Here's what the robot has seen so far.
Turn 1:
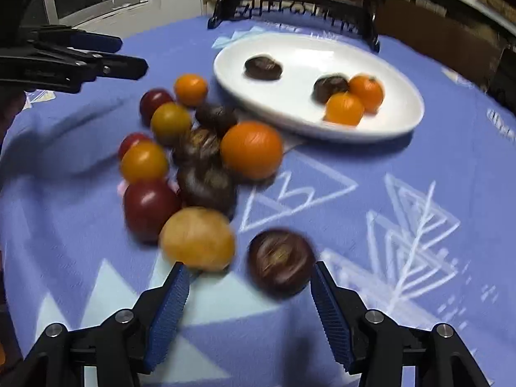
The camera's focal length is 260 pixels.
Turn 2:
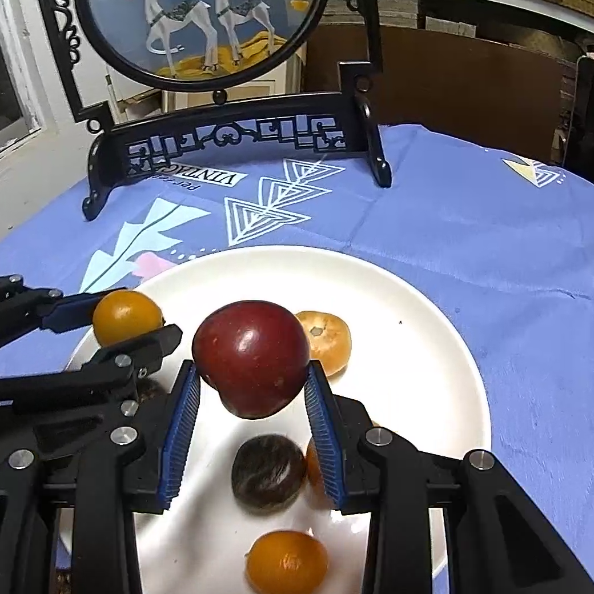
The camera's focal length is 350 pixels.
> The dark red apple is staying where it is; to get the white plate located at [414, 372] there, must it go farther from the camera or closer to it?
closer
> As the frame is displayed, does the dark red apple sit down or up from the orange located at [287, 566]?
up
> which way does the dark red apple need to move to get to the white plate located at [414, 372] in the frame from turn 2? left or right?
right
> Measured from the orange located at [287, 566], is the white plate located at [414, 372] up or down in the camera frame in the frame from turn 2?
up
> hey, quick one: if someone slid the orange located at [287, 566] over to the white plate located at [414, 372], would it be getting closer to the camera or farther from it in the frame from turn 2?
farther
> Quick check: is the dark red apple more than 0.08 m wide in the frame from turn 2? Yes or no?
no
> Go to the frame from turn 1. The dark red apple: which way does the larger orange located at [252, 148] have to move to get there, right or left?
left
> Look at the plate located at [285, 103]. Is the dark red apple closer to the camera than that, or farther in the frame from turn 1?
closer
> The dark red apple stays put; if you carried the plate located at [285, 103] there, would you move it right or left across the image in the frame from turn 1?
left
